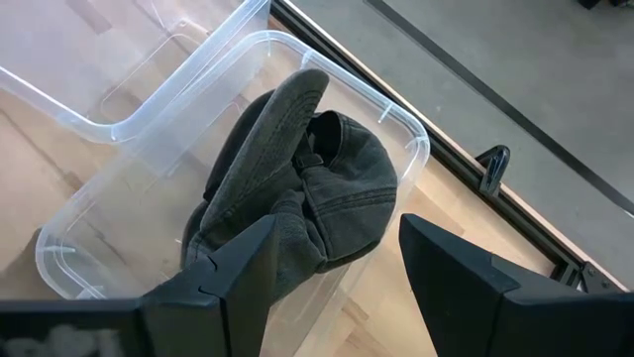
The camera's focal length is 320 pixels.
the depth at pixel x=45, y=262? About 19.3 cm
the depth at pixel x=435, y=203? About 42.2 cm
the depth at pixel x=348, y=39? About 169.8 cm
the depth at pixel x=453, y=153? About 43.9 cm
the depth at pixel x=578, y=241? About 145.6 cm
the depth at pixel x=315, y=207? About 23.0 cm
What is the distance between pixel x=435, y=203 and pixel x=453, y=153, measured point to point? About 7.6 cm
